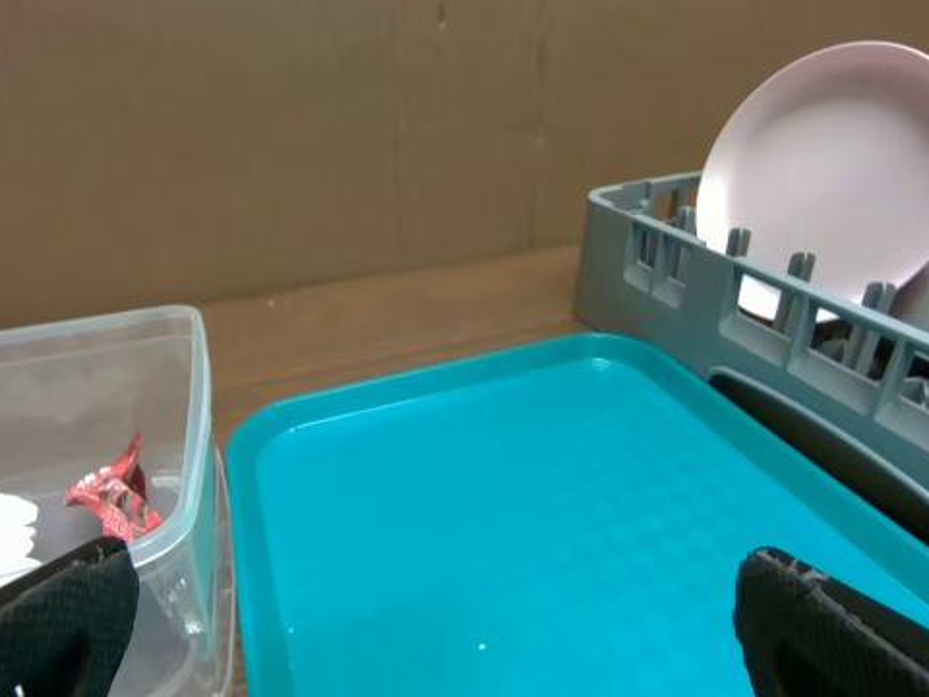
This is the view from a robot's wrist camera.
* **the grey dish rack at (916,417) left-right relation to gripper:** right
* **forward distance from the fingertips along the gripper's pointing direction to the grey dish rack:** 180 mm
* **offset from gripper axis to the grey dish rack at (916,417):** 225 mm right, then 85 mm down
